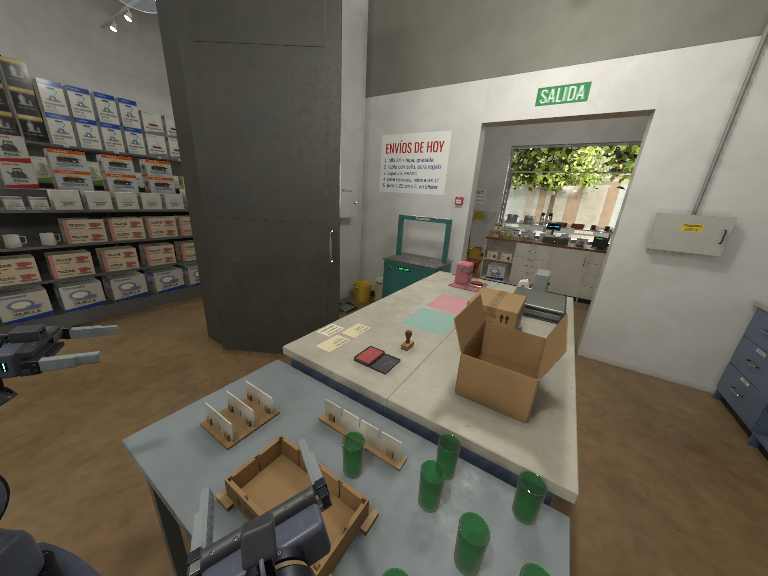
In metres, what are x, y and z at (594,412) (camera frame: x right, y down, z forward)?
(1.635, 0.967, 2.143)

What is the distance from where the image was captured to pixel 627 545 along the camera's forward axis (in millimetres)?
1303

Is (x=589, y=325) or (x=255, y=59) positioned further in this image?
(x=589, y=325)

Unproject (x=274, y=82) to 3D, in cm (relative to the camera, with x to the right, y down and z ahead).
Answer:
(-76.7, -144.0, 193.3)

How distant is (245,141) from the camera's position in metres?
2.062

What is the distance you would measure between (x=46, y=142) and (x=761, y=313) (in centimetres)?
779.5

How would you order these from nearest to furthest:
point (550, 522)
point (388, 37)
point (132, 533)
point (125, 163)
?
point (550, 522) < point (132, 533) < point (388, 37) < point (125, 163)

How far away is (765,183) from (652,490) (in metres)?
2.369

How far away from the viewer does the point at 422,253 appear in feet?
12.123

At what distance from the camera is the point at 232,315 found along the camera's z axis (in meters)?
2.525

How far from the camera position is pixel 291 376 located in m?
1.009

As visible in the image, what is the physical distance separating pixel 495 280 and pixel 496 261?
0.663 meters

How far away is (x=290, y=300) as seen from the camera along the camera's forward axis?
2.447m

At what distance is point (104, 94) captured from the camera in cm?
400.0

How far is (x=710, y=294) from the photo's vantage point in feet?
7.642

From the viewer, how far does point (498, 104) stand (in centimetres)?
283.5

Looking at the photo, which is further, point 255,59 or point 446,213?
point 446,213

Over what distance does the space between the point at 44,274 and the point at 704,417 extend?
6.251 m

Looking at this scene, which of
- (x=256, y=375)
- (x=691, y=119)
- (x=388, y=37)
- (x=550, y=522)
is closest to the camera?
(x=550, y=522)

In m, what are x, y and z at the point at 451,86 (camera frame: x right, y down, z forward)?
(0.742, -2.215, 3.033)

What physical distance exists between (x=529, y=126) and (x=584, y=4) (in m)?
5.007

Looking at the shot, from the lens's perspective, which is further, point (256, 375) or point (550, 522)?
point (256, 375)

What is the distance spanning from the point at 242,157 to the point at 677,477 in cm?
357.4
